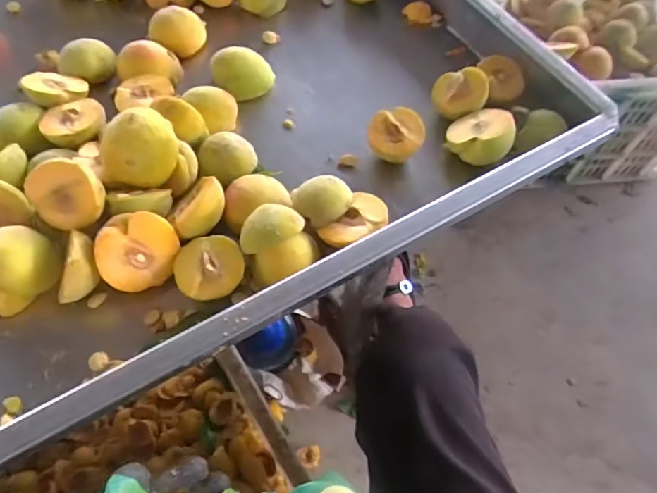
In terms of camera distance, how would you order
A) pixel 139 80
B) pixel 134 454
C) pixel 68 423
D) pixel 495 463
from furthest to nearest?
pixel 134 454 → pixel 139 80 → pixel 495 463 → pixel 68 423

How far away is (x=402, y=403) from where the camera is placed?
37.9 centimetres

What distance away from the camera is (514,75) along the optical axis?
21.16 inches

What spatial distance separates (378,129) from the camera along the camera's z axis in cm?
49.2

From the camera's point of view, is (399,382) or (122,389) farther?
(399,382)

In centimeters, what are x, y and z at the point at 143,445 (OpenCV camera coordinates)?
(-21.5, 23.2, 57.5)

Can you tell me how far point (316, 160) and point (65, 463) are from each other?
0.49 m

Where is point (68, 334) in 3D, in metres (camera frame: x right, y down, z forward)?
(-0.222, 0.075, 0.422)

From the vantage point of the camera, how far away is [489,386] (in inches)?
32.05

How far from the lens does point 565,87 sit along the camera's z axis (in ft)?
1.67

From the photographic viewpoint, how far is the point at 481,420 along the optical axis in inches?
14.96

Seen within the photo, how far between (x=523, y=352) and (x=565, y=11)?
1.928ft

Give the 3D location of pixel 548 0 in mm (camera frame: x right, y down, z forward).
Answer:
(395, -442, 888)

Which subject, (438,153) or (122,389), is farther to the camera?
(438,153)

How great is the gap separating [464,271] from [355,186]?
1.547 ft

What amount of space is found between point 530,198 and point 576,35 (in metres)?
0.31

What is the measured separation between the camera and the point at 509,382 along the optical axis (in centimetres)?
83.3

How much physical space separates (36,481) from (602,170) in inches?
43.32

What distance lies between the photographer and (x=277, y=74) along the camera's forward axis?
56.1 centimetres

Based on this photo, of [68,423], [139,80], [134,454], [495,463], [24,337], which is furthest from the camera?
[134,454]

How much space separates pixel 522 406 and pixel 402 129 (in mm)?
543

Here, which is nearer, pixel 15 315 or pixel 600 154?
pixel 15 315

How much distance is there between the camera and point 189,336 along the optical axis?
0.36m
